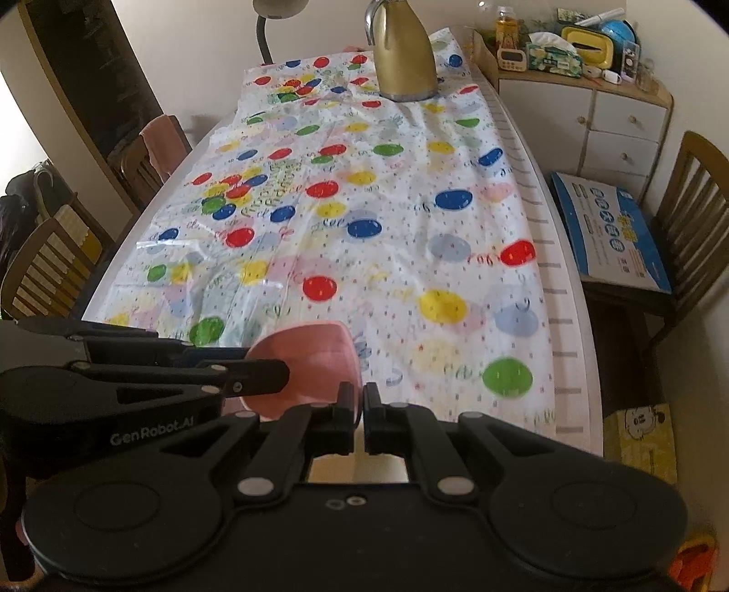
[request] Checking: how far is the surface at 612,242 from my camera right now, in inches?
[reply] 27.7
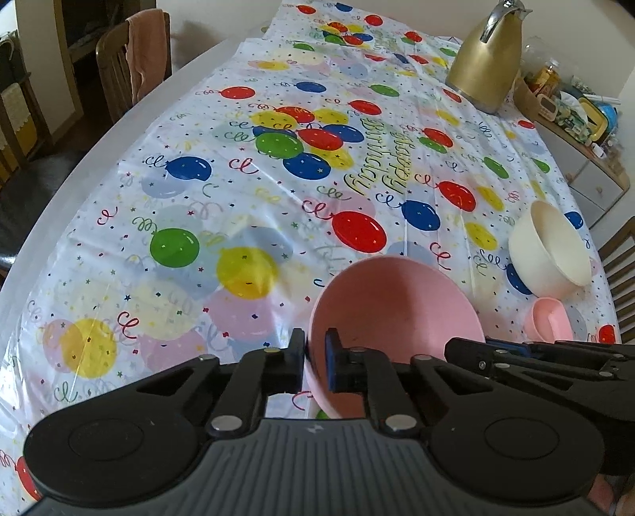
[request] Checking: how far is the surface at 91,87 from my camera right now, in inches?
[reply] 64.7
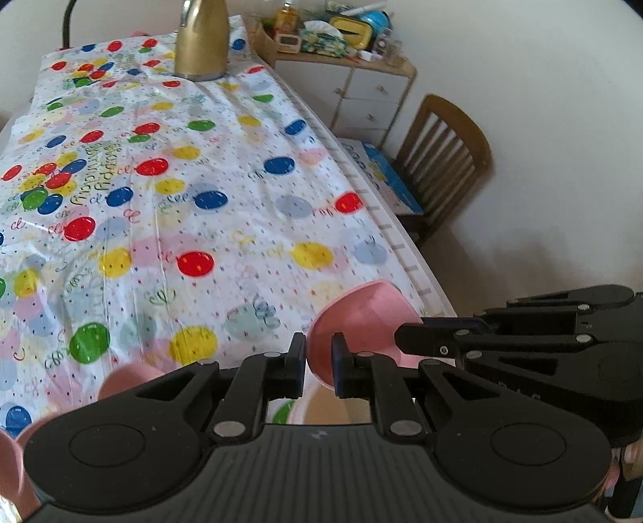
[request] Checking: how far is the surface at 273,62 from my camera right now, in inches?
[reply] 30.3
